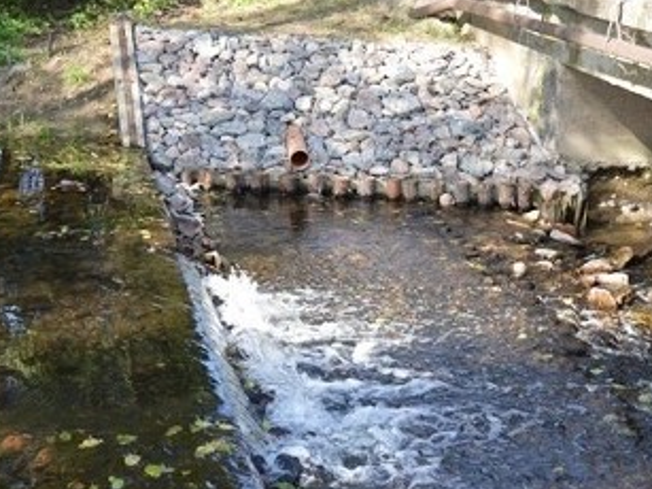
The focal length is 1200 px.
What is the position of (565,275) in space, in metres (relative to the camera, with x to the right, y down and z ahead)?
(1.77, 0.23, 8.93)

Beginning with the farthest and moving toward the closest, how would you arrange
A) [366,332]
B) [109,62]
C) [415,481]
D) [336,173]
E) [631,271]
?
[109,62]
[336,173]
[631,271]
[366,332]
[415,481]

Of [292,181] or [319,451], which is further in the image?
[292,181]

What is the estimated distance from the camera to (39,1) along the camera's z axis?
1606 cm

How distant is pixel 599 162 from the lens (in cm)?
1073

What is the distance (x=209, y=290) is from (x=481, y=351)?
6.11 ft

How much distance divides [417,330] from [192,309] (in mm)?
1537

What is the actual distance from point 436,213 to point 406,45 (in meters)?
2.89

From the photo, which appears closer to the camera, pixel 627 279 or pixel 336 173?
pixel 627 279

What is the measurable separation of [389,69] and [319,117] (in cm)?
113

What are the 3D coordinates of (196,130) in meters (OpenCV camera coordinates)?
(-1.23, -1.08, 11.40)

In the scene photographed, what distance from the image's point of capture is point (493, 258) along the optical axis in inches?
363

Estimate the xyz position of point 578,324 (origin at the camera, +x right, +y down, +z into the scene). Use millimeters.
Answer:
(1668, 528, 7990)

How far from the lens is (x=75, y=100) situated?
40.6 feet

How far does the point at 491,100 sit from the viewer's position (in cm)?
1166

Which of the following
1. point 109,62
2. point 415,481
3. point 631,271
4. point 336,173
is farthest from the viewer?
point 109,62

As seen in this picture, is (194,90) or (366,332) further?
(194,90)

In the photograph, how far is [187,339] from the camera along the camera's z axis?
653 centimetres

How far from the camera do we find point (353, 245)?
9450 mm

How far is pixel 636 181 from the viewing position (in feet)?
35.0

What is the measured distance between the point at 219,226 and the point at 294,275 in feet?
4.20

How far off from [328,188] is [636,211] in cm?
263

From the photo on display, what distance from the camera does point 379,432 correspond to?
6263mm
